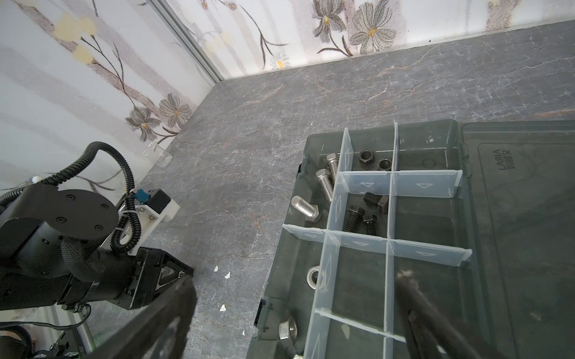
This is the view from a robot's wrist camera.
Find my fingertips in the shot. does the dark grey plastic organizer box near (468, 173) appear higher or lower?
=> higher
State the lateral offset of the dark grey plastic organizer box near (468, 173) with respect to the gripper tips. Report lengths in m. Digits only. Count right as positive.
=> 0.178
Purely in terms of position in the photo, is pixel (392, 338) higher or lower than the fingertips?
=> lower
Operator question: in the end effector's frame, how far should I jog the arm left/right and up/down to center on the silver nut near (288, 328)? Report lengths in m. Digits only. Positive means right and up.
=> (-0.005, -0.154)
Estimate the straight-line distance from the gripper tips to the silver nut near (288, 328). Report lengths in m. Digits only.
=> 0.167
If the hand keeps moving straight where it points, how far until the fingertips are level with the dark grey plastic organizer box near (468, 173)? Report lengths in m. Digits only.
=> 0.123
